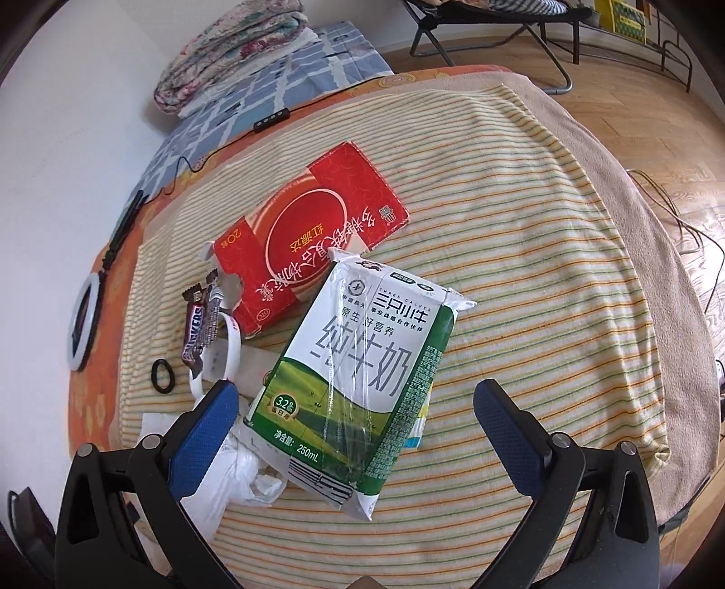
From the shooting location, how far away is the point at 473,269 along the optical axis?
0.17 m

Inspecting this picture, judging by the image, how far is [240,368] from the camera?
0.661 feet

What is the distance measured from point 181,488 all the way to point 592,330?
0.22m

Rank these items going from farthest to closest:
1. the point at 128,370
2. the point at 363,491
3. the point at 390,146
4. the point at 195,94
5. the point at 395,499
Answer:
1. the point at 195,94
2. the point at 128,370
3. the point at 390,146
4. the point at 395,499
5. the point at 363,491

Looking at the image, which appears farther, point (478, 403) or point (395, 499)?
point (395, 499)

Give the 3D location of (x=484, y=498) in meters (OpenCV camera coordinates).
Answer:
(0.075, 0.115, 0.120)

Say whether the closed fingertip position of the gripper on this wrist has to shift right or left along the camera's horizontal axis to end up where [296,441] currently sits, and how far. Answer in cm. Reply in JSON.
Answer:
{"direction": "left", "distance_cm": 3.2}

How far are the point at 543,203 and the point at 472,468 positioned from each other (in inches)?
7.62

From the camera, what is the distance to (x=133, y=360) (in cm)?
27.1

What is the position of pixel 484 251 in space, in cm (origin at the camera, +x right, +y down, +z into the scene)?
(8.8, -3.4, 17.6)

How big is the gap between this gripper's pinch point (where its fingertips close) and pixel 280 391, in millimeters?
42

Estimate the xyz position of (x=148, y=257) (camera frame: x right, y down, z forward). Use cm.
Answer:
(-32.5, -6.8, 34.4)

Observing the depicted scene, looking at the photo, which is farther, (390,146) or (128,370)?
(128,370)

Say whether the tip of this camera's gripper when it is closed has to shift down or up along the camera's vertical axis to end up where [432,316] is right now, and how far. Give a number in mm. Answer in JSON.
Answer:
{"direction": "up", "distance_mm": 28}

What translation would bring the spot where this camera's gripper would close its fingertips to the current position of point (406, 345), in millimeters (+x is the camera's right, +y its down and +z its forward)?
(24, -14, 8)

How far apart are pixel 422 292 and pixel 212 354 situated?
17.4cm

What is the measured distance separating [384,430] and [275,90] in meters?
0.77

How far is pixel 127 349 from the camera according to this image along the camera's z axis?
0.29 metres

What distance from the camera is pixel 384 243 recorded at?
202mm

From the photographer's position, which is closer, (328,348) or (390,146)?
(328,348)

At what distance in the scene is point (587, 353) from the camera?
12.7 cm

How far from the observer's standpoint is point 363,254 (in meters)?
0.20

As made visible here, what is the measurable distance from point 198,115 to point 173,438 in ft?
4.01

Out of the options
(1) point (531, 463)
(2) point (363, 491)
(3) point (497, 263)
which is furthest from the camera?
(3) point (497, 263)

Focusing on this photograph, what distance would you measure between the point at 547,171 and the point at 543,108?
0.438 ft

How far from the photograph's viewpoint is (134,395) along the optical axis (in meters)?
0.25

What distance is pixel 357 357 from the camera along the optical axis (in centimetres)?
13.9
